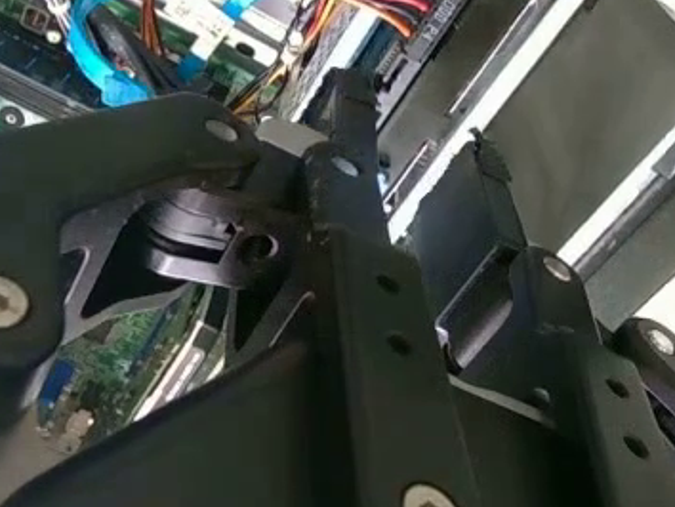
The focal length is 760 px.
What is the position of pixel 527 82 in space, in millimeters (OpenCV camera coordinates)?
(88, -79, 343)

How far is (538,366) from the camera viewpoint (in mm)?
101

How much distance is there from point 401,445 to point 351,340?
0.013 meters

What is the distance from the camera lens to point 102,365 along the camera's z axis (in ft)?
1.511

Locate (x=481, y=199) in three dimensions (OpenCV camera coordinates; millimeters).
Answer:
(26, -10, 134)

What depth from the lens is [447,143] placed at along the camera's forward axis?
0.664 feet

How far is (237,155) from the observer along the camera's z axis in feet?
0.347

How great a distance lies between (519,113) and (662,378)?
9.45 inches

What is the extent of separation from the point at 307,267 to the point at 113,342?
377mm

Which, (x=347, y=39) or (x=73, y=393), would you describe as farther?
(x=73, y=393)

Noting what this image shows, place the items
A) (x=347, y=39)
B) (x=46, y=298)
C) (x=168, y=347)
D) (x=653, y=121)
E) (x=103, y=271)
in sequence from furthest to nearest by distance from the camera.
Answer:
(x=168, y=347) > (x=653, y=121) > (x=347, y=39) > (x=103, y=271) > (x=46, y=298)

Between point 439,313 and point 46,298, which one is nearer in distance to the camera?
point 46,298

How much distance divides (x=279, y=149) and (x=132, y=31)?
19.3 centimetres

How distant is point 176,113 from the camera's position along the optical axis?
10.6 cm

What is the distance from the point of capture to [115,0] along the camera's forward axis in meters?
0.327

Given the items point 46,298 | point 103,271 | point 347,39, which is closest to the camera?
point 46,298

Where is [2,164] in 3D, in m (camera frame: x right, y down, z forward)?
(-0.036, -0.010, 0.082)

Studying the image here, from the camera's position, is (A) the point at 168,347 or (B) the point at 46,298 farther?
(A) the point at 168,347

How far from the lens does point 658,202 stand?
0.188m

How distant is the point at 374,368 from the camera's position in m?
0.076

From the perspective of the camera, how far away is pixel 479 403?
0.294 feet

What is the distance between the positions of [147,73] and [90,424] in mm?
253
